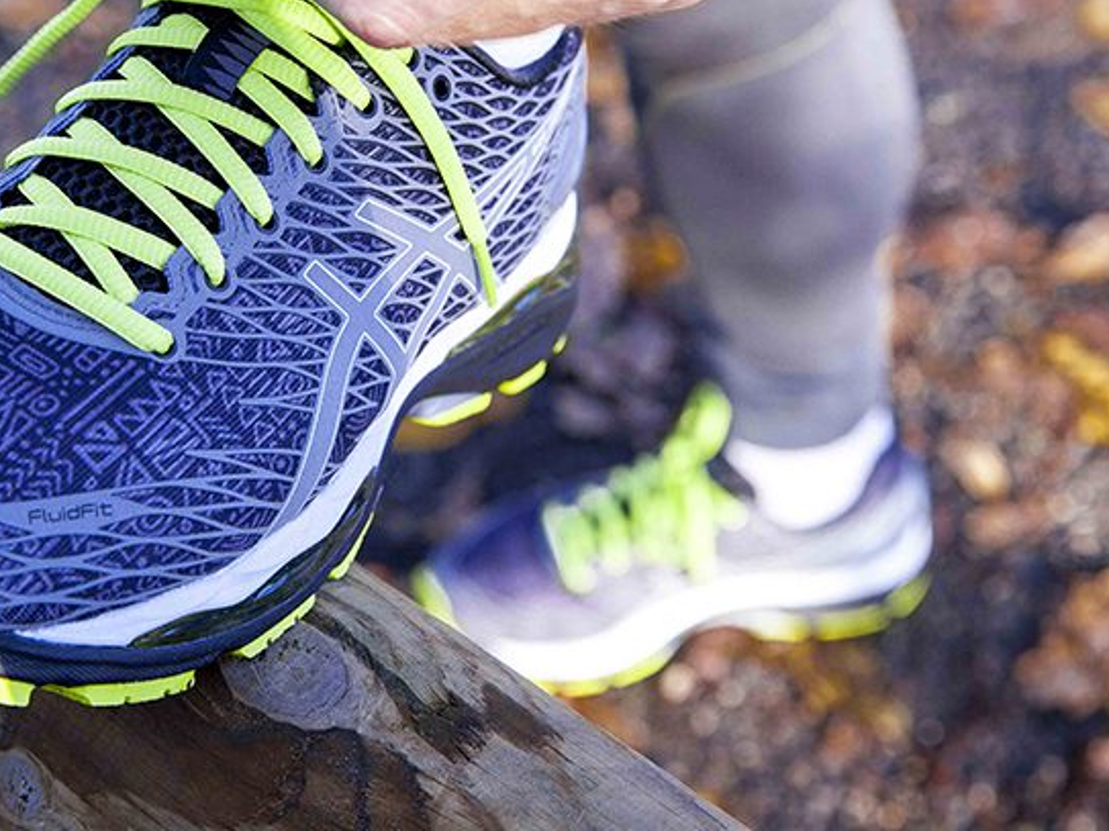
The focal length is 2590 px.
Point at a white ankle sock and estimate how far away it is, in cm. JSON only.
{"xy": [813, 472], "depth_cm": 103.1}
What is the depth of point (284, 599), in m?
0.660
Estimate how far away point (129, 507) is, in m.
0.653
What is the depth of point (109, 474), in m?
0.653
